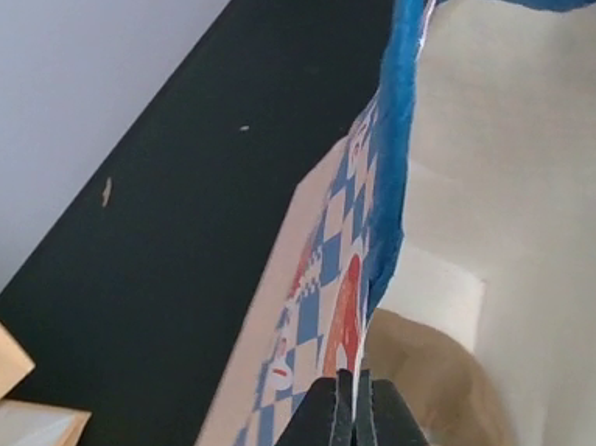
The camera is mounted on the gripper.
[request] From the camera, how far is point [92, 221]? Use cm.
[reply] 65.1cm.
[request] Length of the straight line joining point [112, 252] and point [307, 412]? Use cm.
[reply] 56.3cm.
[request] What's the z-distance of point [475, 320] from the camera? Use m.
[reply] 0.375m.
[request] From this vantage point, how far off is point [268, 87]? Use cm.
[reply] 66.9cm.
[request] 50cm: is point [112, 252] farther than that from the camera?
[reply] Yep.
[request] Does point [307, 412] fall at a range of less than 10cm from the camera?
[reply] Yep.
